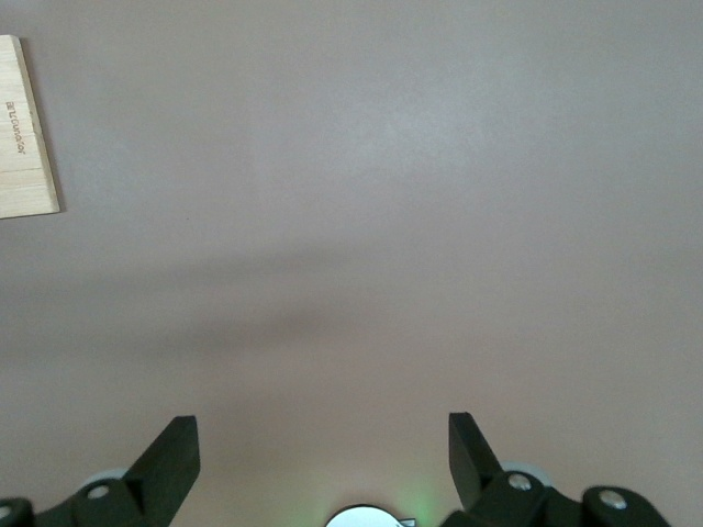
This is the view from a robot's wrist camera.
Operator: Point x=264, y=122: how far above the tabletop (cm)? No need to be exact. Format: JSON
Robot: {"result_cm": 0}
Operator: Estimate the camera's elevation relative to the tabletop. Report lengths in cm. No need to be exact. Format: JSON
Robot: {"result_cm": 63}
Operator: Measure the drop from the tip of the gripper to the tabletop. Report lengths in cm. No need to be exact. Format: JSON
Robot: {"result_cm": 49}
